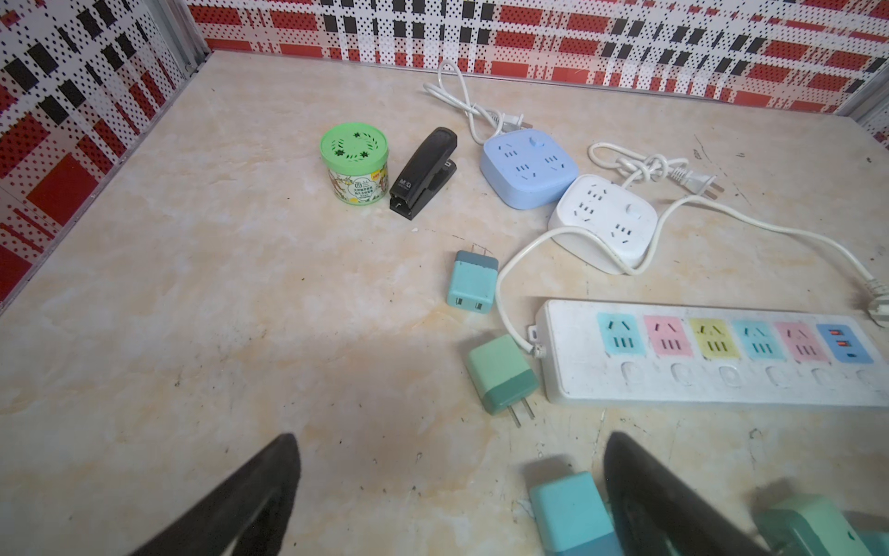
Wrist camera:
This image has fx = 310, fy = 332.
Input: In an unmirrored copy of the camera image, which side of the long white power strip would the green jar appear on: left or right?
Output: left
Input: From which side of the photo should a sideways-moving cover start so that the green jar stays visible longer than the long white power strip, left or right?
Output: right
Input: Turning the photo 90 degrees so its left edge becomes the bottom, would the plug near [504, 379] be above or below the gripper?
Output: above
